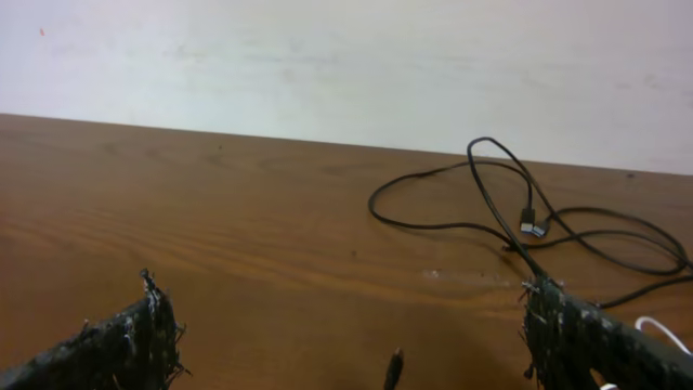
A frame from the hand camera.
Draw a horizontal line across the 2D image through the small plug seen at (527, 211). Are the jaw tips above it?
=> Nope
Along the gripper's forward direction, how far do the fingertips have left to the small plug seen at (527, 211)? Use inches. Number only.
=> 13
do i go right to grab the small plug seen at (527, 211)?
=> Yep
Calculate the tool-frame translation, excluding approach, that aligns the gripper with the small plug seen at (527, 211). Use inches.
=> 9 to the right / 5 down
